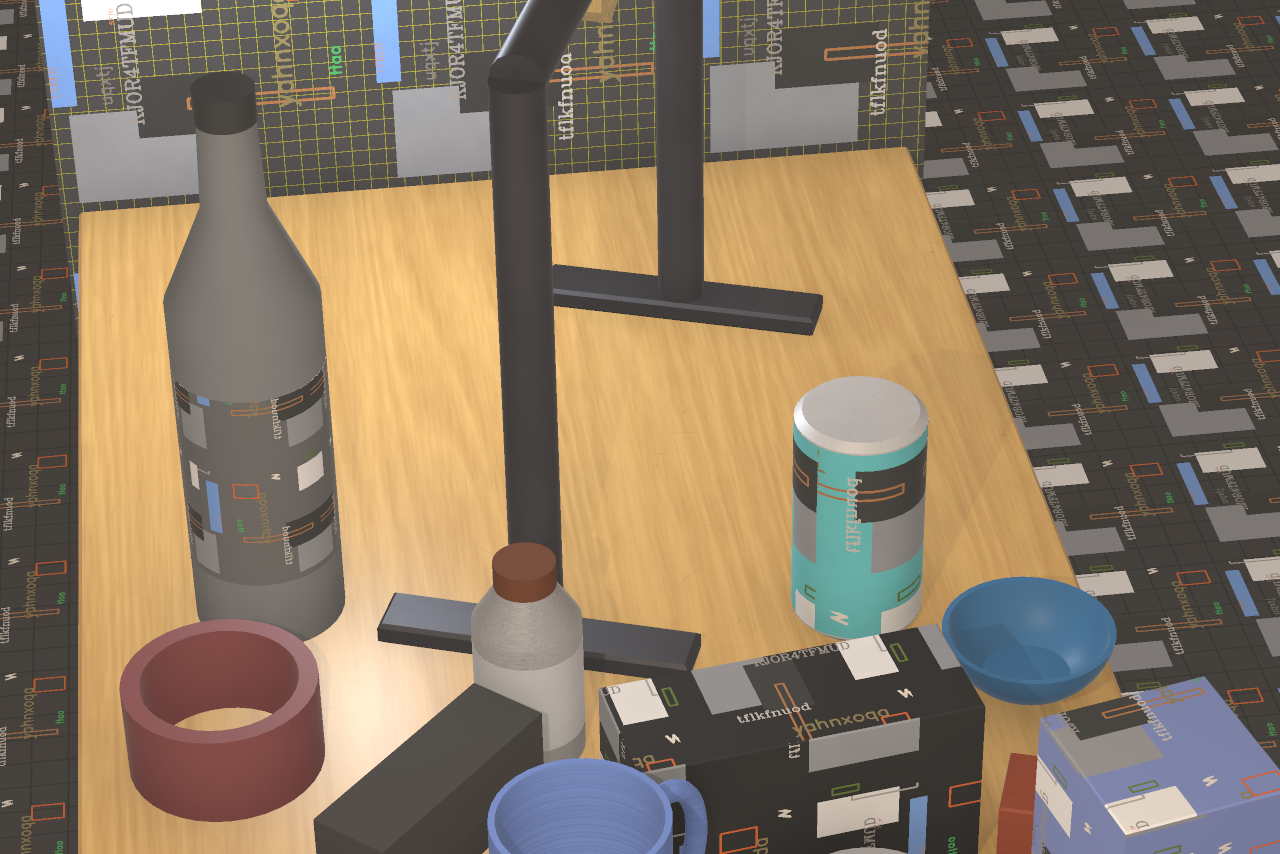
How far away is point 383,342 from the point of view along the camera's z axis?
1.98 metres

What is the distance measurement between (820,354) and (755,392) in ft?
0.17

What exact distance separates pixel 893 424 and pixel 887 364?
0.27 metres

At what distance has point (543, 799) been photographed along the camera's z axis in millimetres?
1516

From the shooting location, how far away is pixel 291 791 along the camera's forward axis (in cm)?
165.3

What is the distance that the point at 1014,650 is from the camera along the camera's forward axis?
5.699 ft

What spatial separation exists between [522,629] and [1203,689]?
14.07 inches

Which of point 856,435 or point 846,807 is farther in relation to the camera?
point 856,435

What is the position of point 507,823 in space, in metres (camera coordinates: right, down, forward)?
(-0.057, 0.171, 1.504)

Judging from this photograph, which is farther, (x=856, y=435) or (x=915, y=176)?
(x=915, y=176)

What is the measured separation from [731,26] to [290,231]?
0.29m

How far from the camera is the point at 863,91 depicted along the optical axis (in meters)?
2.13

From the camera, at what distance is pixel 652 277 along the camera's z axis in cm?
201.5

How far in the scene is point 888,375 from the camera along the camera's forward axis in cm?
194.9

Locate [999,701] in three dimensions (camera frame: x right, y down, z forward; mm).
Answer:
(177, 135, 1710)

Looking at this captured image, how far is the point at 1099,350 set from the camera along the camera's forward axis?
3.64 m

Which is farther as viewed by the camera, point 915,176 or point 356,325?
point 915,176
